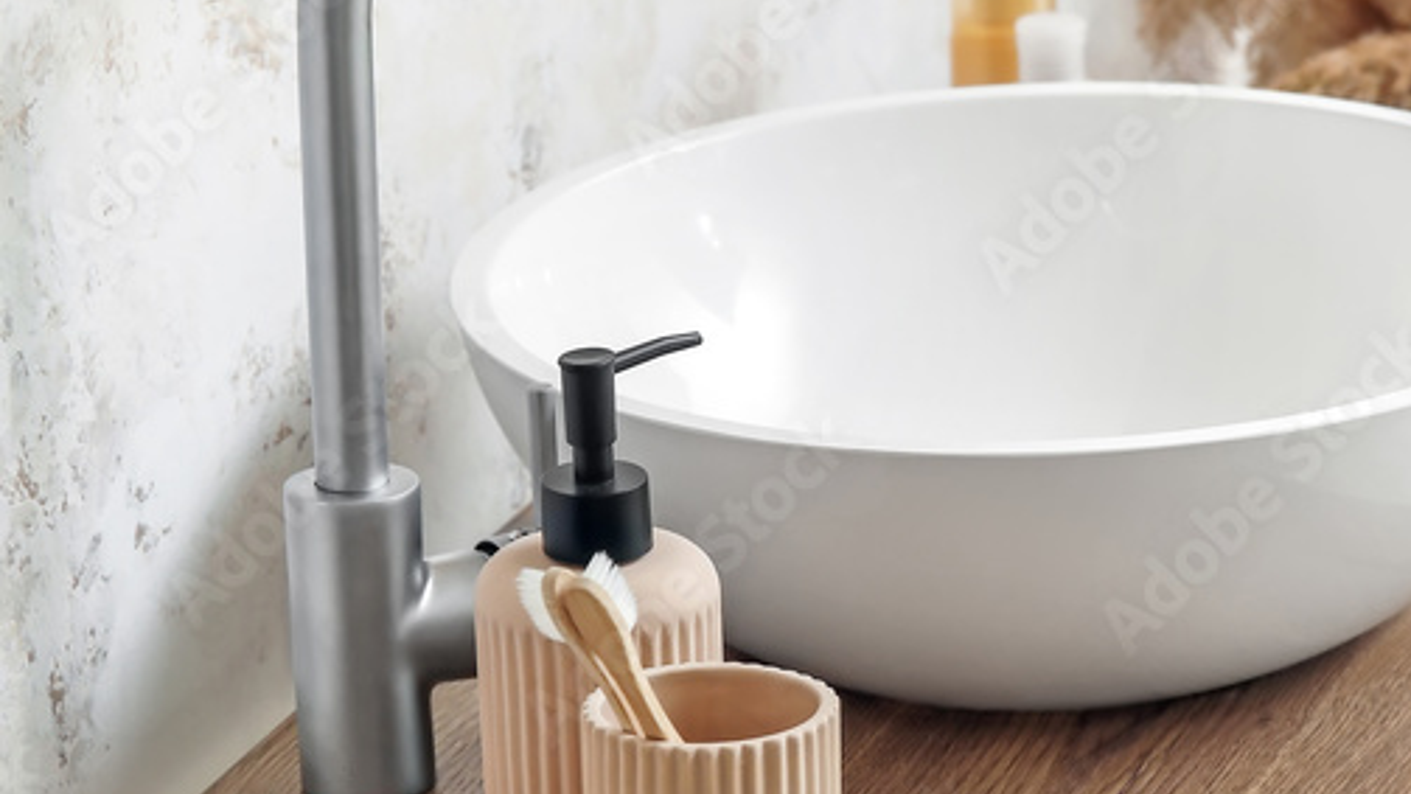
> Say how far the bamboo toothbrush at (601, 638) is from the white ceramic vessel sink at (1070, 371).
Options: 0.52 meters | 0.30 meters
0.52 meters
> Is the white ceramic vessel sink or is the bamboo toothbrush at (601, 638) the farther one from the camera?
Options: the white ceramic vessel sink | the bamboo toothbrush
the white ceramic vessel sink
